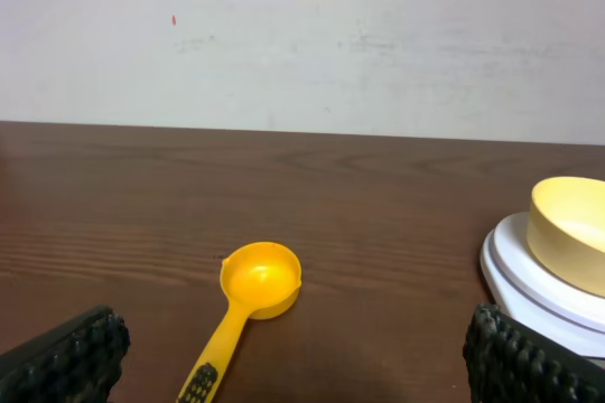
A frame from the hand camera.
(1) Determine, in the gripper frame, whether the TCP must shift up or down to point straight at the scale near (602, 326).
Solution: down
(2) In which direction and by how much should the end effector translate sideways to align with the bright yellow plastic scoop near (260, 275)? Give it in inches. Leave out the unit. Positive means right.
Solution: -1.3
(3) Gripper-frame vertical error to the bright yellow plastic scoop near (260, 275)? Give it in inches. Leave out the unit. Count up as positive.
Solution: -4.7
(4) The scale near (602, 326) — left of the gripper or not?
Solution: Nope
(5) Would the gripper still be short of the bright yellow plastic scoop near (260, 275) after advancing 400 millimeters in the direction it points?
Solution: Nope
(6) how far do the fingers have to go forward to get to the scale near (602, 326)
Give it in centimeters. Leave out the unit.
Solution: 12.1
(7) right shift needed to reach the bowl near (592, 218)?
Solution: Yep
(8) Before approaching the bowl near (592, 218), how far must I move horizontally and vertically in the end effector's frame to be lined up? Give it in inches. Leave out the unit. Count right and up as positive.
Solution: (10.2, -3.2)
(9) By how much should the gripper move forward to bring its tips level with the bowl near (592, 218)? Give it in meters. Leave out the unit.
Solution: 0.210
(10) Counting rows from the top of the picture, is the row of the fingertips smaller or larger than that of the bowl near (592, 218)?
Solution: Larger
